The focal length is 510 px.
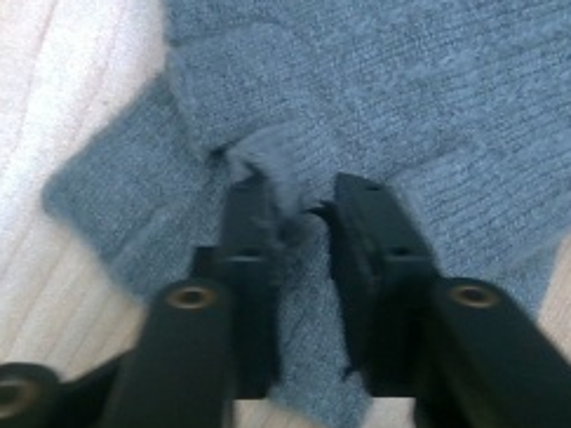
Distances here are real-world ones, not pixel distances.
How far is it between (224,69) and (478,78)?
0.191 feet

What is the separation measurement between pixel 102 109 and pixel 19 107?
2.0 centimetres

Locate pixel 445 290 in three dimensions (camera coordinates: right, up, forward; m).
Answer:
(0.024, -0.011, 0.076)

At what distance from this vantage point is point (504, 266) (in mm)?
113

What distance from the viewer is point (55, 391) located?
5.9cm

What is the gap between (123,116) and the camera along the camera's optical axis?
12.4cm

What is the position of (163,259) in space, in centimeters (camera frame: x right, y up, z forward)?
(-2.6, -1.0, 10.6)

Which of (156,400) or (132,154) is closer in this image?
(156,400)

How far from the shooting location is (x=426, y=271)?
79mm

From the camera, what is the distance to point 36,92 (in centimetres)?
12.4

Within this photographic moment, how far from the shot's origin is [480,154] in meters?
0.12

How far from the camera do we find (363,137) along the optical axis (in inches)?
4.56

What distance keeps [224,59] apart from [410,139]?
0.04m

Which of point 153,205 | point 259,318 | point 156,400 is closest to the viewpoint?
point 156,400

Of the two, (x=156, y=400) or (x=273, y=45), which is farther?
(x=273, y=45)

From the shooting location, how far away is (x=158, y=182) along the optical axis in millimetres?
108

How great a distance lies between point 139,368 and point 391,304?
0.04 m

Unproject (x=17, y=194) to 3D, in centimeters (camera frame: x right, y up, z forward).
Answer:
(-6.5, 0.5, 12.1)

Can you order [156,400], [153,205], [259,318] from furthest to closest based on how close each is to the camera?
[153,205], [259,318], [156,400]

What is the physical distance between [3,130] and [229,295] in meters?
0.08

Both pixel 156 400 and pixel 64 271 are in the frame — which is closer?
pixel 156 400

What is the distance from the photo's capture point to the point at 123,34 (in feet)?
0.42

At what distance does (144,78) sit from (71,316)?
0.201 feet
